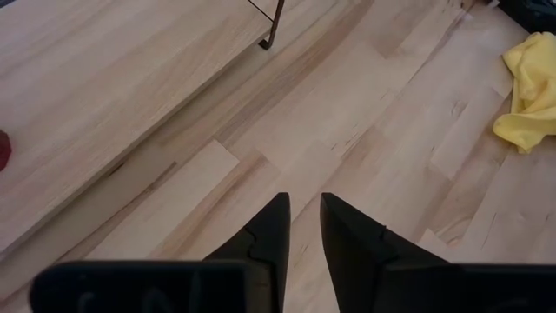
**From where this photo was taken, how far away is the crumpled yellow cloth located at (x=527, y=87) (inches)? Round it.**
About 18 in.

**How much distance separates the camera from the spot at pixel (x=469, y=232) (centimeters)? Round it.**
It's about 38 cm away.

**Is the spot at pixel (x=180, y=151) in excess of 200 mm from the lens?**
yes

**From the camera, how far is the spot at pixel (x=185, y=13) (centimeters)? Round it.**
About 32 cm.

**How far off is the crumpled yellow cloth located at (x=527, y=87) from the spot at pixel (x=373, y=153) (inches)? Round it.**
They're about 12 in apart.

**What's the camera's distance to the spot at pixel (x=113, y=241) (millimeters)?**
Looks like 289 mm.

